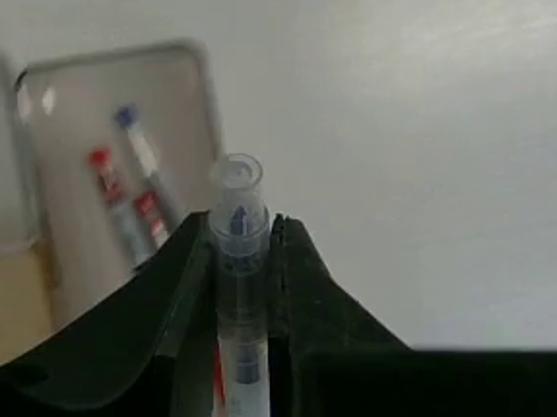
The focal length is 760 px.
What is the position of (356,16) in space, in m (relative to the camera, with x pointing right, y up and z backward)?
(0.039, 0.096, -0.372)

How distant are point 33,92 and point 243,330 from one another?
0.855 feet

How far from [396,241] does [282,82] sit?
0.331 ft

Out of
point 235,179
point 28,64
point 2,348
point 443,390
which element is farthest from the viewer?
point 2,348

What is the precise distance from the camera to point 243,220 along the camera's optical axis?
13.0cm

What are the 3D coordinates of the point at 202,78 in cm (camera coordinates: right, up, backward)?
(-3.7, 6.4, -37.0)

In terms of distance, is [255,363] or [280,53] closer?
[255,363]

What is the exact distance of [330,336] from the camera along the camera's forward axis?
0.09m

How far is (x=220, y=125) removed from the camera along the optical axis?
0.38 meters

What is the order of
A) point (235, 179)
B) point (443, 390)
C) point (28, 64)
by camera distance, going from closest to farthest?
1. point (443, 390)
2. point (235, 179)
3. point (28, 64)

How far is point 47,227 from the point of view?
0.37 metres

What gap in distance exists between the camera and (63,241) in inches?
14.76

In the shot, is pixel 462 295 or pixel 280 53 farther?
pixel 462 295

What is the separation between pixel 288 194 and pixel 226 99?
5.7 cm

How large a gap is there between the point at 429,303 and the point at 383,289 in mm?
26

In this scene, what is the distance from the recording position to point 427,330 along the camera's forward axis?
0.41m

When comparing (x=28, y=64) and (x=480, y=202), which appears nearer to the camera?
(x=28, y=64)

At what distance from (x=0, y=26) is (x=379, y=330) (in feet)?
1.05

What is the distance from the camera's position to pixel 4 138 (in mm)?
367

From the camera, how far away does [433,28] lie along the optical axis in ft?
1.24

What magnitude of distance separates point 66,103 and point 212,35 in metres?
0.08

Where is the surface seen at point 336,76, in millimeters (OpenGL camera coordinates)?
(29, 66, -377)

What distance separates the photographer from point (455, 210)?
395 millimetres
